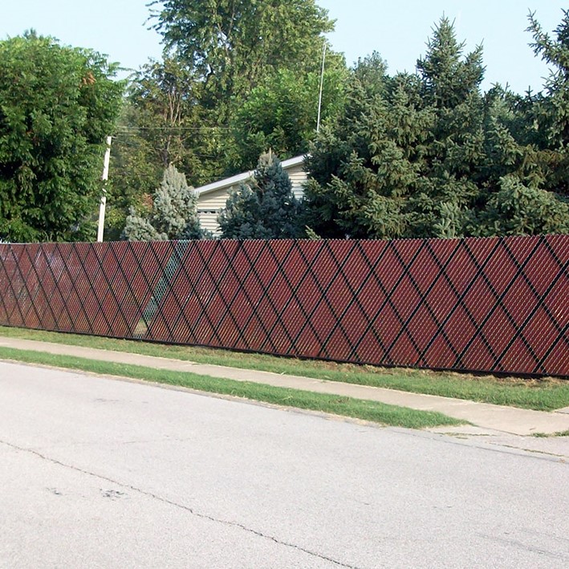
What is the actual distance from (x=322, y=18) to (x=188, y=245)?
45378 millimetres

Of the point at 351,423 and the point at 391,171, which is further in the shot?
the point at 391,171

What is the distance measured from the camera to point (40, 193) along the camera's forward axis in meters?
29.8

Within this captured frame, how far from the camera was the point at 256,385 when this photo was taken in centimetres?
1382

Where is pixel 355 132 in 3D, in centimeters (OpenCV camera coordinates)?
(184, -393, 2170)

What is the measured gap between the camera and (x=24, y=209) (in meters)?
29.9

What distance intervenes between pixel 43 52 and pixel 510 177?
1858 centimetres

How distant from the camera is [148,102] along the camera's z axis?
61125 millimetres

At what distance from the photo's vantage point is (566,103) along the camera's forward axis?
18.2 metres

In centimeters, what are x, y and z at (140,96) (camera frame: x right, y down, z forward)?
(-1059, -1385, 6216)

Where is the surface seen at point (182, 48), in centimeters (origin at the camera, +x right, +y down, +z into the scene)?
(-732, -1694, 6053)

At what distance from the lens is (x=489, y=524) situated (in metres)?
6.15

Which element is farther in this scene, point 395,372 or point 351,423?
point 395,372

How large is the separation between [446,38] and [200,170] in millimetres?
39672

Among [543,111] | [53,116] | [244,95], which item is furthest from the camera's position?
[244,95]

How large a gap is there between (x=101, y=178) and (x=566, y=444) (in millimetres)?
27401

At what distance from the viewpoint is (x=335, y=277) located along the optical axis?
17.1 meters

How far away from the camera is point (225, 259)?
19406 mm

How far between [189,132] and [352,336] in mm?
46719

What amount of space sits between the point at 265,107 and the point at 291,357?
32303 mm

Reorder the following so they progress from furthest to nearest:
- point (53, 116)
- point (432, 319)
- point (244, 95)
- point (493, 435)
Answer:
point (244, 95), point (53, 116), point (432, 319), point (493, 435)

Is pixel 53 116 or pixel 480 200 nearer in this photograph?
pixel 480 200

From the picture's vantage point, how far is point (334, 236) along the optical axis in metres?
22.4
